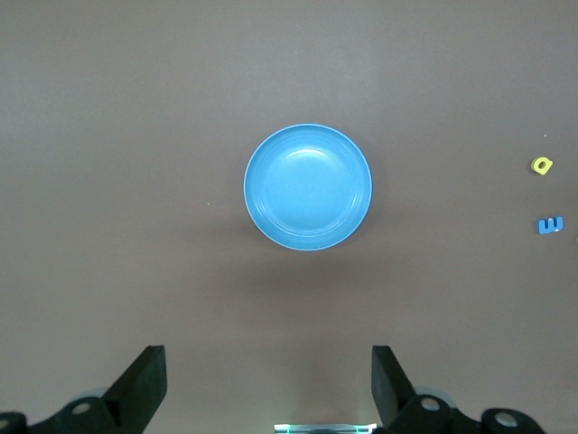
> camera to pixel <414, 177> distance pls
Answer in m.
0.555 m.
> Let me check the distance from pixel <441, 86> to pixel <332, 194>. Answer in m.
0.228 m.
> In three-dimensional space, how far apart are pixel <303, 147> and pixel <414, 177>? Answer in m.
0.183 m.
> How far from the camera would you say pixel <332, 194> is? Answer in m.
0.558 m.
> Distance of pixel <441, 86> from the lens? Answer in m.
0.521 m.
